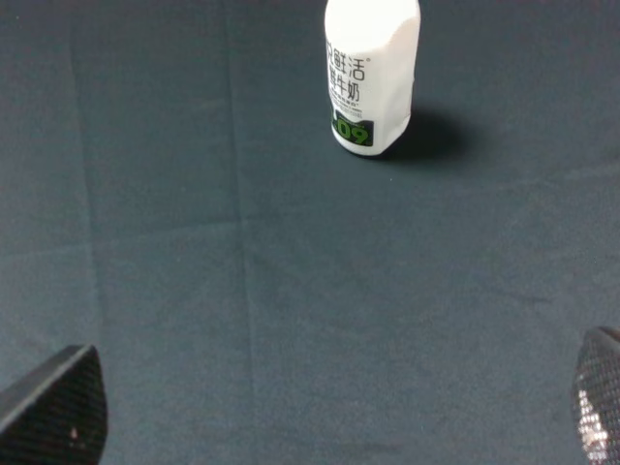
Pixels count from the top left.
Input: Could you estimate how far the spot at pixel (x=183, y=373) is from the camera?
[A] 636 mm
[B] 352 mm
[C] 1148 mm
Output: [B]
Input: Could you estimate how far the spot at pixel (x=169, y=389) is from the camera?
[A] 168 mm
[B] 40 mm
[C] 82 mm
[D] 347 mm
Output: [D]
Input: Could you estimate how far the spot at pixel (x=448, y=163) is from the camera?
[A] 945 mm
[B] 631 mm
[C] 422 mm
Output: [C]
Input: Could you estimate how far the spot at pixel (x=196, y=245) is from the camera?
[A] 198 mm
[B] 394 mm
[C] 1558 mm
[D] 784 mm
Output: [B]
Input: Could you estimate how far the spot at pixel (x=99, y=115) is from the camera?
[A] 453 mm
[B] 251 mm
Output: [A]
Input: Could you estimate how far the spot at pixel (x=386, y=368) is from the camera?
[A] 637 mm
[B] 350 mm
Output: [B]
